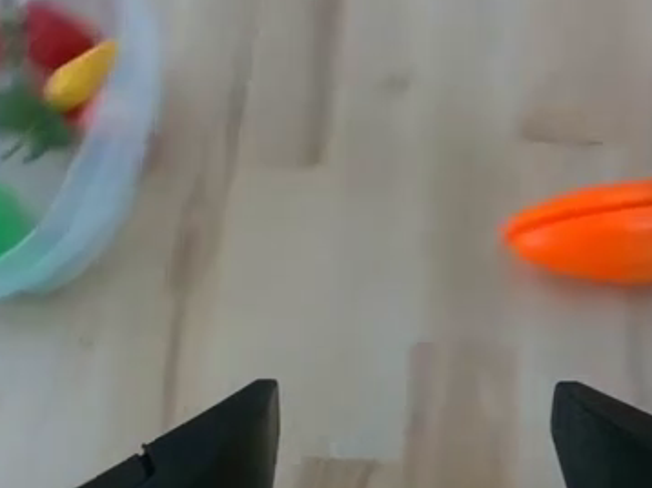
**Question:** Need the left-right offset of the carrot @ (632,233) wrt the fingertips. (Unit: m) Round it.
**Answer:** 0.08 m right.

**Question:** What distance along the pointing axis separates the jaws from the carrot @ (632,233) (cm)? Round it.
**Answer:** That'd be 11 cm.

